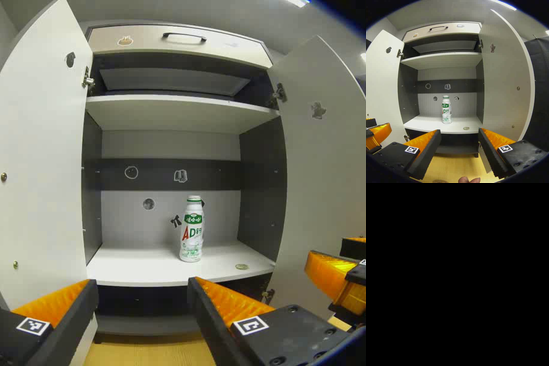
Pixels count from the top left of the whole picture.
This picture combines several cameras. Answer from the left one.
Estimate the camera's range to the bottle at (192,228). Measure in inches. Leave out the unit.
19.2

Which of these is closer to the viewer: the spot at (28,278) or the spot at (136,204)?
spot at (28,278)

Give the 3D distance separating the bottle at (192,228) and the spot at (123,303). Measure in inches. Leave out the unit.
14.1

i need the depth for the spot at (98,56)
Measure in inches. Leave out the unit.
14.2

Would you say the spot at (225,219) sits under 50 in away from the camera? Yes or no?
Yes

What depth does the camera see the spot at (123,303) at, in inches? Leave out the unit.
18.8

